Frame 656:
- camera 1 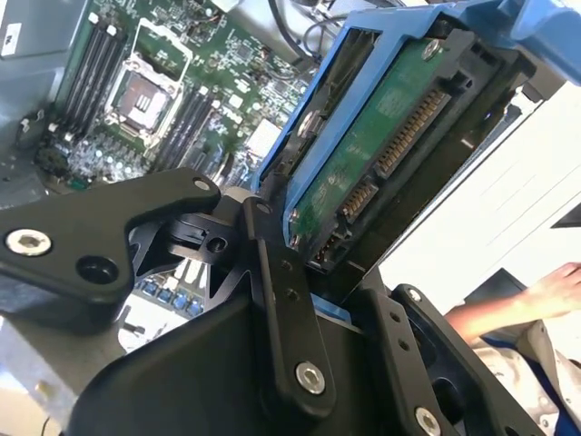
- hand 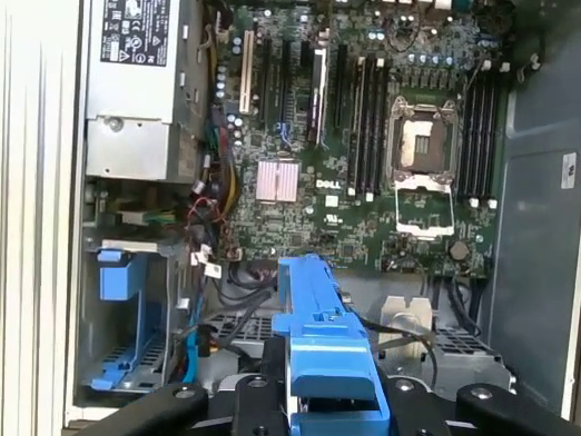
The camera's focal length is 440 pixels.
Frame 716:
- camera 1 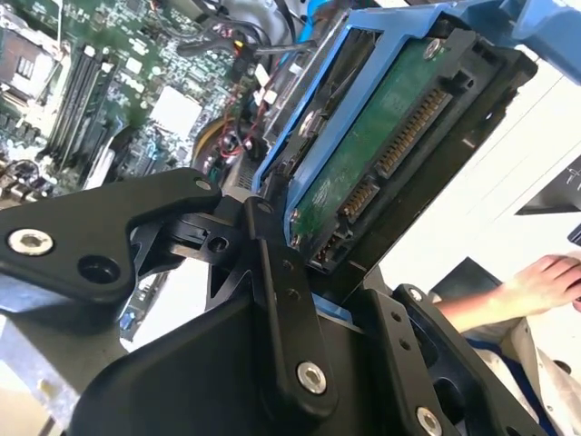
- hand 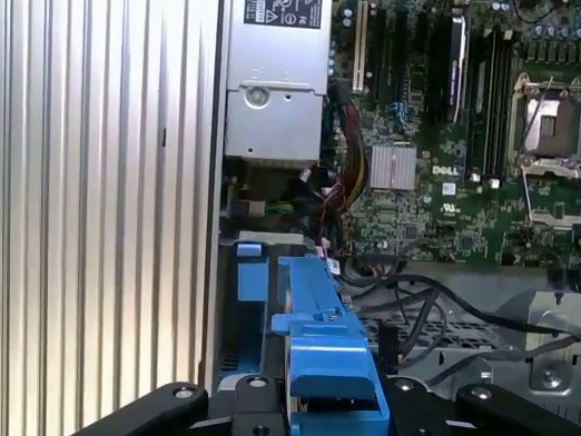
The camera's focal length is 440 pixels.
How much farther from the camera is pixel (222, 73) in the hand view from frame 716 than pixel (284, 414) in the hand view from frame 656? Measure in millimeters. 198 mm
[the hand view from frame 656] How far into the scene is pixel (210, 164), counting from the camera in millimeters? 483 mm
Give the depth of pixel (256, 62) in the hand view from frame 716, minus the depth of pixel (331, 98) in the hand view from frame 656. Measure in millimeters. -194 mm
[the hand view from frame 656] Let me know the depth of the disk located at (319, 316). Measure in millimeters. 131 mm
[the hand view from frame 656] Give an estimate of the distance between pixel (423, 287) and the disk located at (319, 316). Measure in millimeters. 420 mm
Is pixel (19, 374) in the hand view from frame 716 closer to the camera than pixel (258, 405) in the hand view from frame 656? Nope
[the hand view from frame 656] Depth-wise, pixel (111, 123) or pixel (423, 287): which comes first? Pixel (111, 123)
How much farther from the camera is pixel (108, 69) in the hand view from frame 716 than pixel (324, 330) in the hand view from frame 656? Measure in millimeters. 345 mm
